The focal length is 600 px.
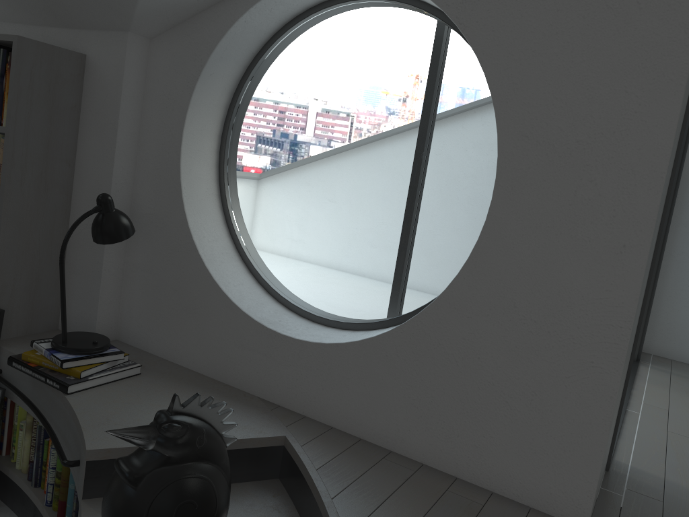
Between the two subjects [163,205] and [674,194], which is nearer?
[163,205]

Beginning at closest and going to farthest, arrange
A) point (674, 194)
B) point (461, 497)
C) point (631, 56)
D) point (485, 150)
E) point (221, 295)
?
point (631, 56) → point (461, 497) → point (221, 295) → point (674, 194) → point (485, 150)

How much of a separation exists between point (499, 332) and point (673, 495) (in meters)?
0.99

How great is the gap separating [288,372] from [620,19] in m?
1.76

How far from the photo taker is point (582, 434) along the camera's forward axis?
1.92 m

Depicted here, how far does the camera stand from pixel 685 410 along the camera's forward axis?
3.30 meters

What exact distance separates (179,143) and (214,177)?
267mm

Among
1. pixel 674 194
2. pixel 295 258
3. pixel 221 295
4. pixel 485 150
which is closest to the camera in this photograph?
pixel 221 295

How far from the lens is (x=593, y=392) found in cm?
190

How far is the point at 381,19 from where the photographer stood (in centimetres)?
3239

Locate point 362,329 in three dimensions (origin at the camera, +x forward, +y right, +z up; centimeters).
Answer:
(260, 8, -39)

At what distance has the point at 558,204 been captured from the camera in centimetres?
194

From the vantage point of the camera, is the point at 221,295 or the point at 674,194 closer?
the point at 221,295

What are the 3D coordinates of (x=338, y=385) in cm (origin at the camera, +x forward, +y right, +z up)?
(237, -2, -57)

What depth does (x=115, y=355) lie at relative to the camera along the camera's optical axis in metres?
2.51

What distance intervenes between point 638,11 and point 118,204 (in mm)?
2283

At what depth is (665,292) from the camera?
4463 millimetres

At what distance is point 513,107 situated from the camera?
2001 millimetres

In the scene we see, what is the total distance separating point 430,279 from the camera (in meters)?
39.1

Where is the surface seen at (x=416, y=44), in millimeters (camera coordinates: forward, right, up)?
(32712, 3967, 10735)

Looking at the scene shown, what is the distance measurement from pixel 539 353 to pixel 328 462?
0.82 meters

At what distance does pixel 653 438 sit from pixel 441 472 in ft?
4.23

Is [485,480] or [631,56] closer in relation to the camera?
[631,56]
